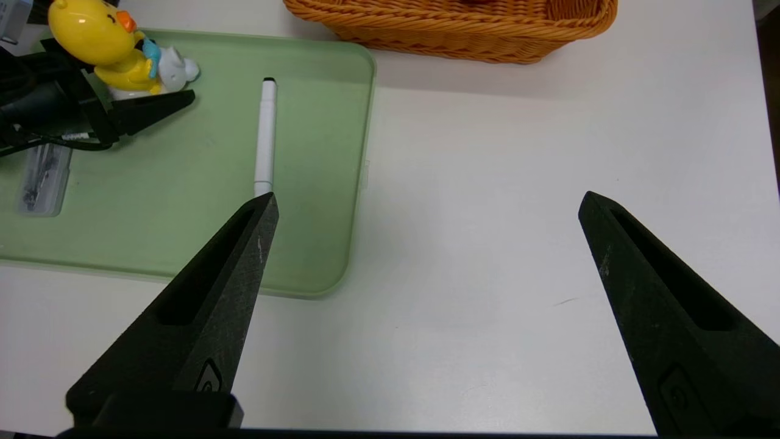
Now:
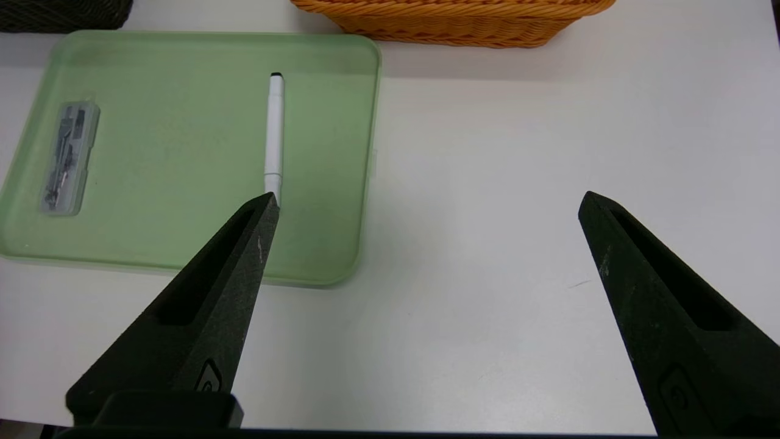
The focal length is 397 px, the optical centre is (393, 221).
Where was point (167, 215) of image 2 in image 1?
[154, 220]
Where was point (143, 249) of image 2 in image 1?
[128, 253]
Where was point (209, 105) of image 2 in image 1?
[199, 108]
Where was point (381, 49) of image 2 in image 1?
[376, 58]
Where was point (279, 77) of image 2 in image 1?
[272, 82]
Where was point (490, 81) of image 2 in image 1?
[484, 95]
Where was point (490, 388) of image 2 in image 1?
[476, 401]
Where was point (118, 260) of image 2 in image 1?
[101, 265]
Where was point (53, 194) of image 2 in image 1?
[32, 193]
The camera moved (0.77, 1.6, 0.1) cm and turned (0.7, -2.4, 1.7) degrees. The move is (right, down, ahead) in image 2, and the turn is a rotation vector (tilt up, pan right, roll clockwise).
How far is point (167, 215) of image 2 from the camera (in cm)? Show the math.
Same point in image 1: (154, 220)
Lens distortion: small
Corrected for the turn = (154, 220) rotated by (-0.7, 2.4, -1.7) degrees = (176, 231)
Shift in y = 231 - 215 = 16 px
Pixels from centre = 231 - 221 = 10 px
Depth = (focal length * move down - pixels from centre * move ahead) / shift = (397 * 1.6 - 10 * 0.1) / 16 = (635.2 - 1) / 16 = 634.2 / 16 = 39.6 cm
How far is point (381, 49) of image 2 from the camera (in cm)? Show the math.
Same point in image 1: (376, 58)
Lens distortion: small
Corrected for the turn = (376, 58) rotated by (-0.7, 2.4, -1.7) degrees = (388, 64)
Shift in y = 64 - 49 = 15 px
Pixels from centre = 64 - 221 = -157 px
Depth = (focal length * move down - pixels from centre * move ahead) / shift = (397 * 1.6 - (-157) * 0.1) / 15 = (635.2 - (-15.7)) / 15 = 650.9 / 15 = 43.4 cm
